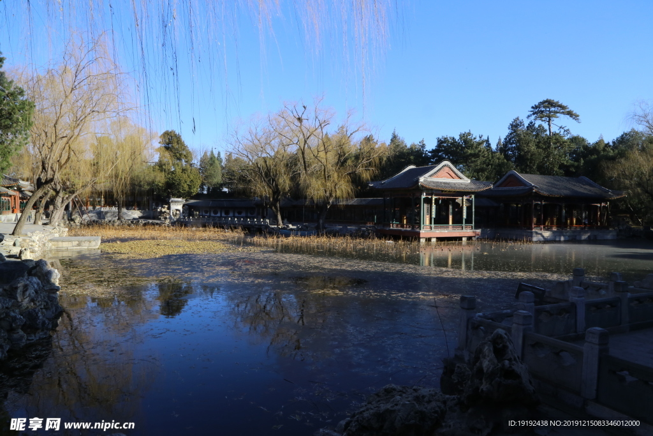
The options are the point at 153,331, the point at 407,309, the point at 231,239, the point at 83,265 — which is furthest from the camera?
the point at 231,239

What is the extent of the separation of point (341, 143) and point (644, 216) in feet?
77.5

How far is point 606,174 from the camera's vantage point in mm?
33344

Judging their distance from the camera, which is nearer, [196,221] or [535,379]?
[535,379]

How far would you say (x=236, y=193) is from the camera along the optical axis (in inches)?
1585

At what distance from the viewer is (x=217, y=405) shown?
4867 mm

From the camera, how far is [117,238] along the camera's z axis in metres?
24.3

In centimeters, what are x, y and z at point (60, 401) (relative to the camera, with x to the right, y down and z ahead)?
(-291, 201, 482)

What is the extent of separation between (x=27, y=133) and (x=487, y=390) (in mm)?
13563

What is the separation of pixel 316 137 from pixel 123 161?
1164cm

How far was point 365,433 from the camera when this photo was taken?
3854mm

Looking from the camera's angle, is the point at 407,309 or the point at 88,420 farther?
the point at 407,309

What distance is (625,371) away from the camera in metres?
3.86

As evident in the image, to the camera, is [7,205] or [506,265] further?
[7,205]

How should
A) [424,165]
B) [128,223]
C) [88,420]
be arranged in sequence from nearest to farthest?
[88,420] → [128,223] → [424,165]

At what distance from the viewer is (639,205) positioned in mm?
32656

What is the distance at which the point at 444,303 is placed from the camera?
9500mm

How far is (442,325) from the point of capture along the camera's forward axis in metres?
7.75

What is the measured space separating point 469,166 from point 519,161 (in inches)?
283

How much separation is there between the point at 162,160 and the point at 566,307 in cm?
4131

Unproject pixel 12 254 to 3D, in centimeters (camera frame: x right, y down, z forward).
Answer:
(-965, 112, 1353)

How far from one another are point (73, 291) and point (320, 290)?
577 cm

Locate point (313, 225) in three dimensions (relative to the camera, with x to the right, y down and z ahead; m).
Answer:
(-0.90, 0.48, 30.36)
